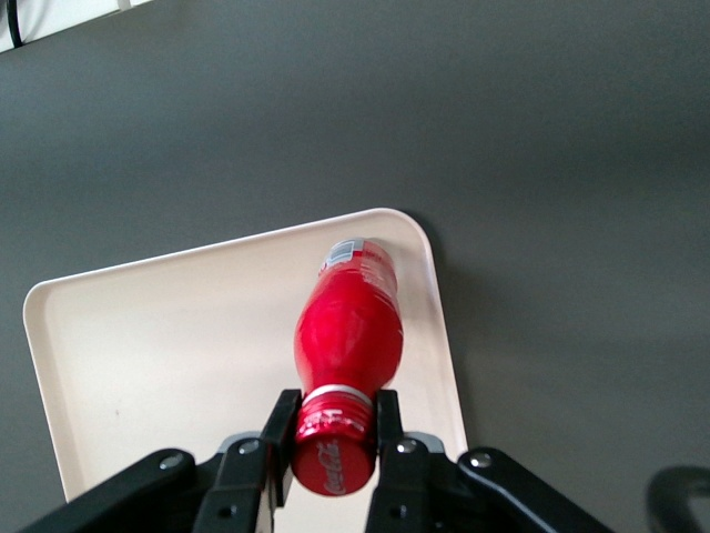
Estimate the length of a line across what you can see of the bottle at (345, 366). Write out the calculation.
Physical size ~ 3.8 cm
Opposite edges: (297, 366), (396, 368)
Apparent size = sqrt((396 - 297)**2 + (368 - 366)**2) = 99 px
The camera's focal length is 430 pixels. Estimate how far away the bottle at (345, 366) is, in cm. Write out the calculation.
Distance from the camera = focal length * physical size / apparent size = 430 * 3.8 / 99 = 16.5 cm
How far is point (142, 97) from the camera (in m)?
0.336
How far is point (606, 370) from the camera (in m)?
0.269
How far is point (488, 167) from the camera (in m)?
0.277
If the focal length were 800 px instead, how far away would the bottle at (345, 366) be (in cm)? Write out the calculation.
Distance from the camera = focal length * physical size / apparent size = 800 * 3.8 / 99 = 30.7 cm
